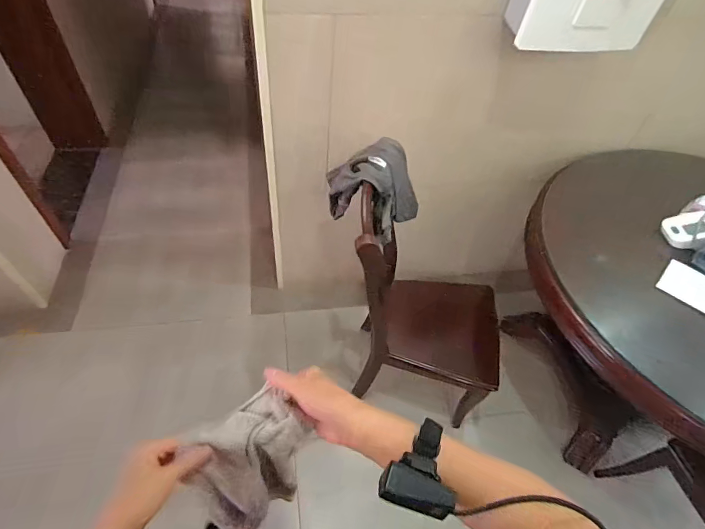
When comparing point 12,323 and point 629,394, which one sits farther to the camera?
point 12,323

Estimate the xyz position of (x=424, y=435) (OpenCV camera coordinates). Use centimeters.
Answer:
(7.6, 18.1, 40.8)

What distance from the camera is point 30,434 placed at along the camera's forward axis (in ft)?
5.350

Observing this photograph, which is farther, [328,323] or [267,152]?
[328,323]

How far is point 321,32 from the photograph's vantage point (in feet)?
3.685

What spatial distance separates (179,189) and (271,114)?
141.1 centimetres

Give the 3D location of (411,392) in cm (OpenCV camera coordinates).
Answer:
(27.9, 61.1, 184.1)

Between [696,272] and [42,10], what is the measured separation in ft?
10.062

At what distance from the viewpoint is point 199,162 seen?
2532mm

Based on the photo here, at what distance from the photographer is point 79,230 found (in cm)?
203.7

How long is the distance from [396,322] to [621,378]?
76.5 centimetres

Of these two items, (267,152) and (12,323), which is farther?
(12,323)

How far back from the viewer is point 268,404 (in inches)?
17.68

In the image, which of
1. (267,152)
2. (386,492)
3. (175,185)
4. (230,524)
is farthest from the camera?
(175,185)

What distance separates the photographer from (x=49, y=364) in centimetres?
167.5

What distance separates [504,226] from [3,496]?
2469 mm

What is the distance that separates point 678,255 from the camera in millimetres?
1292

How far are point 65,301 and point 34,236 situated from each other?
41.0 cm

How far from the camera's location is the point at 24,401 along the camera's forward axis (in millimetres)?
1641

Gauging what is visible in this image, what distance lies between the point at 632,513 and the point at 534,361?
623mm

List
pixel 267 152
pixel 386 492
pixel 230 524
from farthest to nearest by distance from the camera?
pixel 267 152, pixel 230 524, pixel 386 492

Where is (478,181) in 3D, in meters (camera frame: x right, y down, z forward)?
(0.610, -0.397, 1.960)

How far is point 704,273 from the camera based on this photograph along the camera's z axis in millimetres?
1209
